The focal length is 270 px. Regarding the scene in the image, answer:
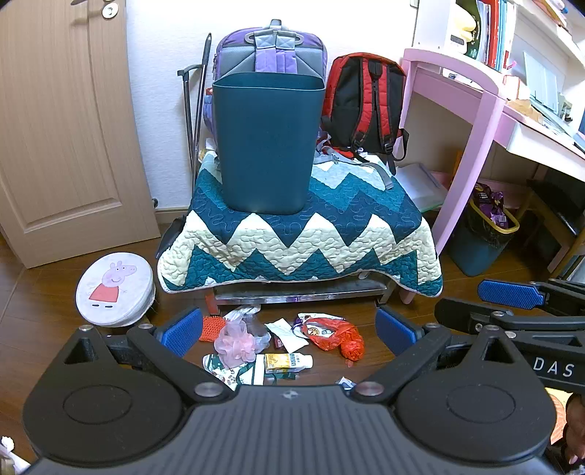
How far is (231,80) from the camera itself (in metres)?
0.563

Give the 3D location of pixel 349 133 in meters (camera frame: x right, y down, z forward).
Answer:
(0.204, -0.370, 0.853)

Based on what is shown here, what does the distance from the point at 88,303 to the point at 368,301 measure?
3.067 feet

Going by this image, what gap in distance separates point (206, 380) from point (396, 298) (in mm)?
1004

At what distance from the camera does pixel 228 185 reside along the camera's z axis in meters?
0.597

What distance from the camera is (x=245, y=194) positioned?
599mm

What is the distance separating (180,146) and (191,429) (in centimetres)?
107.2

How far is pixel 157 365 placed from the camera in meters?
0.068

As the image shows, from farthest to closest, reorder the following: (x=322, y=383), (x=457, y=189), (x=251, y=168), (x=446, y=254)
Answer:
(x=446, y=254), (x=322, y=383), (x=457, y=189), (x=251, y=168)

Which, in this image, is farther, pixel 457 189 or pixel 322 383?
pixel 322 383

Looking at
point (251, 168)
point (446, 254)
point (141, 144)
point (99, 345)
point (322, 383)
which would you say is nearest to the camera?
point (99, 345)

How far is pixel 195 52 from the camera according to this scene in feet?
2.342

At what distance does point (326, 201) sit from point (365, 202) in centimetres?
10.6

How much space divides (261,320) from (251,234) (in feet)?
1.210

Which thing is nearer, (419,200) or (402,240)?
(402,240)

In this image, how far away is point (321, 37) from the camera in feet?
2.383

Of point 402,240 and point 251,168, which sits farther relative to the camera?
point 402,240

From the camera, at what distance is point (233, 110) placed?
459mm

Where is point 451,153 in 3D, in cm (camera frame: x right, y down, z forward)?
(76.2, -42.1, 106.7)

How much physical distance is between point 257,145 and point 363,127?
492 mm

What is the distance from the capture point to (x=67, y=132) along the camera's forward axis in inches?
25.73

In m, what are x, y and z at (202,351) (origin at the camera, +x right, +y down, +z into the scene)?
(-0.267, 0.333, 0.766)

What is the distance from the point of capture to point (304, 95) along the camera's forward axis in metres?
0.434
